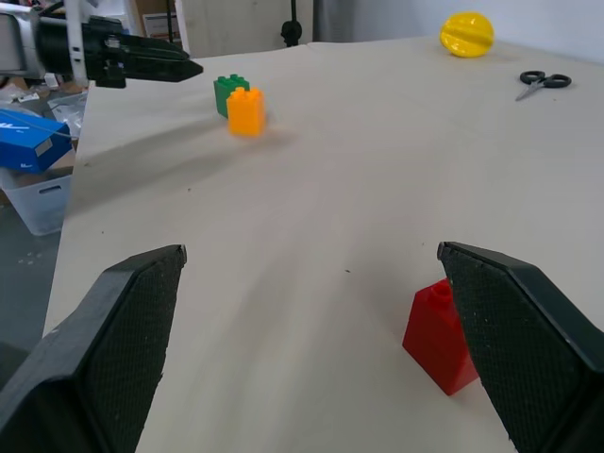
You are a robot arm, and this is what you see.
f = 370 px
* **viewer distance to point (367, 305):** 21 cm
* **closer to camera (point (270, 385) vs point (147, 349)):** point (147, 349)
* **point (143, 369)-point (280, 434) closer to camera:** point (143, 369)
